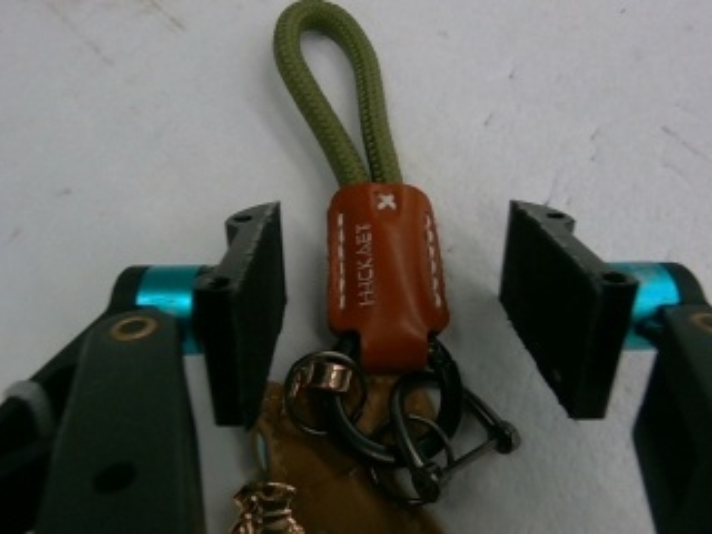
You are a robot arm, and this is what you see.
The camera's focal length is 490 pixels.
Euclidean the keychain seen at (381, 272)–the point at (219, 161) (inches) ... 2.1
extra camera distance the point at (577, 76) compared to the keychain seen at (381, 272) (inches) ... 1.6
depth to the point at (457, 368) (inches) ... 3.6
camera-to-point at (693, 183) distance (inches) ... 4.7
the point at (526, 174) minus the point at (544, 510) depth (inches) ... 1.2
